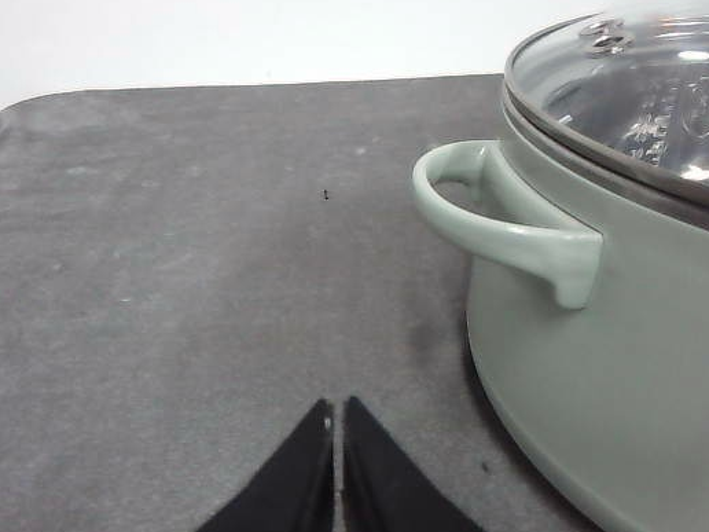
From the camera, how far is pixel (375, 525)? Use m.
Estimated at 0.082 m.
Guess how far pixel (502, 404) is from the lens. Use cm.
I'd estimate 24.9 cm.
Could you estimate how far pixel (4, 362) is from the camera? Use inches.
Somewhere near 12.8 in.
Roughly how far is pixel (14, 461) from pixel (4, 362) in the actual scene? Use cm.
~7.4 cm
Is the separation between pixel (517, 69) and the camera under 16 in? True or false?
True.
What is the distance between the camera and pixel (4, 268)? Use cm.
Pixel (4, 268) sits about 40.2 cm away.
